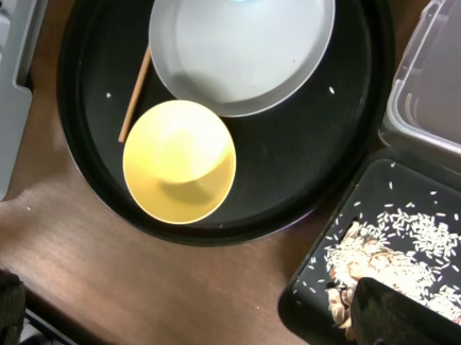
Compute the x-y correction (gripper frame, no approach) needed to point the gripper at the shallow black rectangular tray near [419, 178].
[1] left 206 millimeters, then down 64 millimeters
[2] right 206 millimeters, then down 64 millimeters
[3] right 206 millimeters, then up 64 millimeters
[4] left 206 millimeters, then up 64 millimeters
[2]
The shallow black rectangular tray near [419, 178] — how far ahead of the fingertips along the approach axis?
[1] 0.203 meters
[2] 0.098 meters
[1]
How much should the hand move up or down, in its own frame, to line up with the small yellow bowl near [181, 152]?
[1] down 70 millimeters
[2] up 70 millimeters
[1]
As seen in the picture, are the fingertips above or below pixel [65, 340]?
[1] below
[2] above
[2]
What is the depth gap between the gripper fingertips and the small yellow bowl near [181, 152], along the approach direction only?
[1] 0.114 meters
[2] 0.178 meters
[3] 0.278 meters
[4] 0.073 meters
[3]
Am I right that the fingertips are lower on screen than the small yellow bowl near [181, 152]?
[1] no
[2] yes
[2]
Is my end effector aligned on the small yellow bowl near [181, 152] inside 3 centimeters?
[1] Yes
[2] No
[2]
